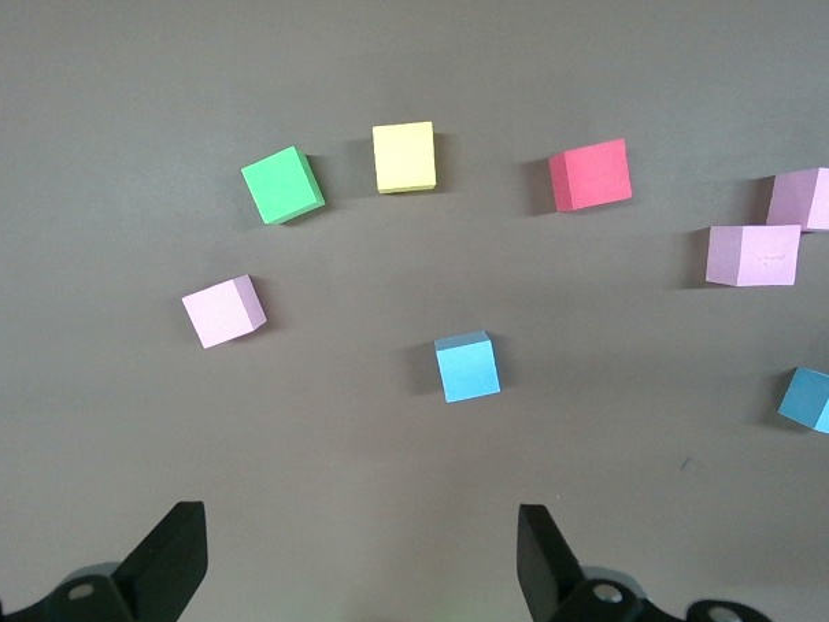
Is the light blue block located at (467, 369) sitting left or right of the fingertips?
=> right
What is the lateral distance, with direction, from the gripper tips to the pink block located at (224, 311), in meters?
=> left 0.174 meters
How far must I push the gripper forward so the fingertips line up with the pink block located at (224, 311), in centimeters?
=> 41.2 centimeters
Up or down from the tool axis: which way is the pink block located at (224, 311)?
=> up
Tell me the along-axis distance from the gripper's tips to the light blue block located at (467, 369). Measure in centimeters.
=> 41.5 centimeters
